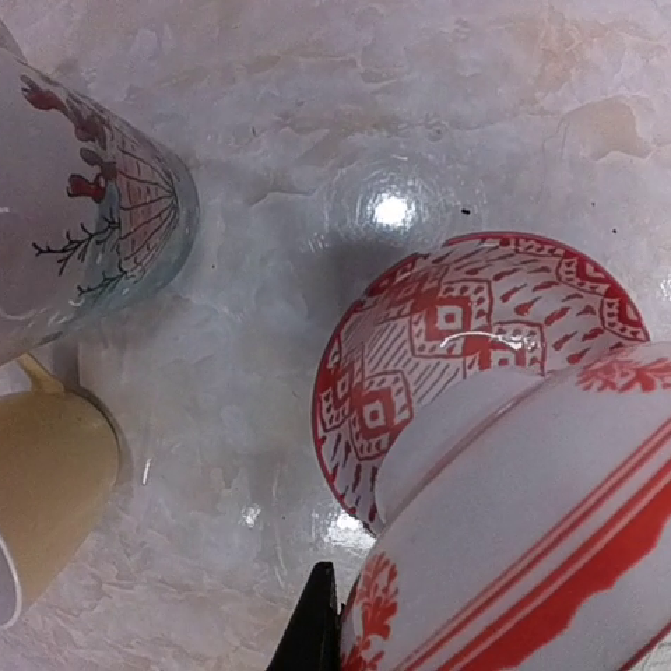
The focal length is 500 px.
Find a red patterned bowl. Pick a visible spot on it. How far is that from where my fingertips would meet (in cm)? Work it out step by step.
Where the fingertips would meet: pixel (366, 580), depth ≈ 9.4 cm
Red patterned bowl: pixel (450, 319), depth ≈ 13.6 cm
Ahead = object depth − fingertip depth = 13.6 − 9.4 = 4.2 cm
Right of the fingertips ≈ 2.4 cm
Down from the fingertips ≈ -5.5 cm
Total distance = √(ahead² + right² + down²) = √(4.2² + 2.4² + (-5.5)²) = 7.3 cm
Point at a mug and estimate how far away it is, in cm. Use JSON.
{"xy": [45, 231], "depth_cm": 8.8}
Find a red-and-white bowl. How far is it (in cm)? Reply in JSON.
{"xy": [583, 505], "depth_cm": 5.2}
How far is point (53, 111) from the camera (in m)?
0.090
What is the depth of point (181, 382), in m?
0.213
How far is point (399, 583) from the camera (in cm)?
6.3
